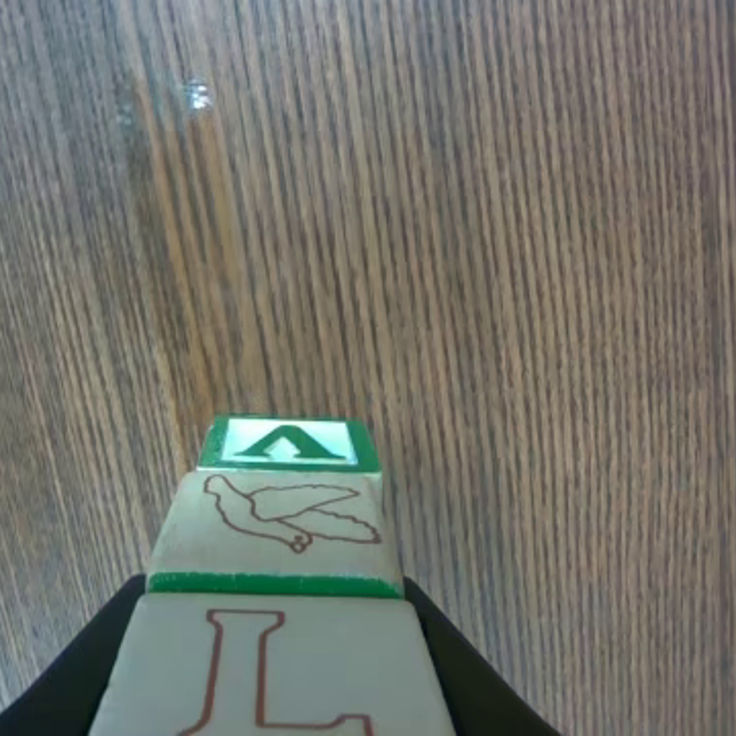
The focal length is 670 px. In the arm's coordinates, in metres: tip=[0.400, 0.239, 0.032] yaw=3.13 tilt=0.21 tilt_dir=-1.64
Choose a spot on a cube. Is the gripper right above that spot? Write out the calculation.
Cube: at (268, 665)
Spot straight below the gripper: (271, 490)
Gap right in the picture ≈ 0.000 m
Gap up in the picture ≈ 0.009 m, ignoring height (the point only appears below the landing spot because of the viewpoint)
Picture right, in the arm's axes = (cos(yaw), sin(yaw)) = (cos(3.13), sin(3.13)) = (-1.000, 0.012)
Picture up, in the arm's axes = (-sin(yaw), cos(yaw)) = (-0.012, -1.000)
Move = gap right × picture right + gap up × picture up = 0.000 × (-1.000, 0.012) + 0.009 × (-0.012, -1.000) = (0.000, -0.009) m
Target = tip + move = (0.400, 0.239) + (0.000, -0.009) = (0.400, 0.230) m
Length of the move = √(0.000² + (-0.009)²) = 0.009 m
Lined up (within 0.02 m)? 0.009 < 0.02, so yes
